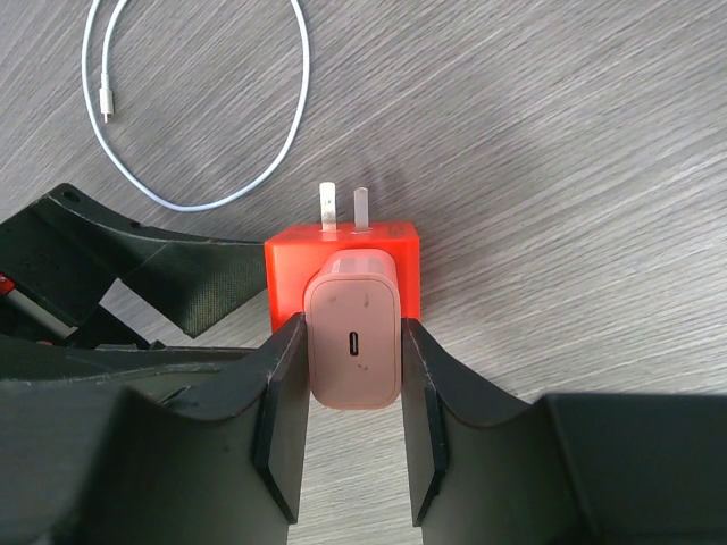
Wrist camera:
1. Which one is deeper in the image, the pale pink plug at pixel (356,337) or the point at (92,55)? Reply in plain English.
Between the point at (92,55) and the pale pink plug at pixel (356,337), the one lying at greater depth is the point at (92,55).
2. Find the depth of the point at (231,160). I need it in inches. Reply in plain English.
Seen from the camera, the point at (231,160) lies at a depth of 10.0 in.
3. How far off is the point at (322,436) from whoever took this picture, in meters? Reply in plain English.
From the viewpoint of this photo, the point at (322,436) is 0.267 m away.
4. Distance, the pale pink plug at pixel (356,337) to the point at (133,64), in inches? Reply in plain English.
Going straight from the pale pink plug at pixel (356,337) to the point at (133,64) covers 9.6 in.
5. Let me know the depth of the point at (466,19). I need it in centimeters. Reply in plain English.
Looking through the camera, the point at (466,19) is about 19.4 cm away.
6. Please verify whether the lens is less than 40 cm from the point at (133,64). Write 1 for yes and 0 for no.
1
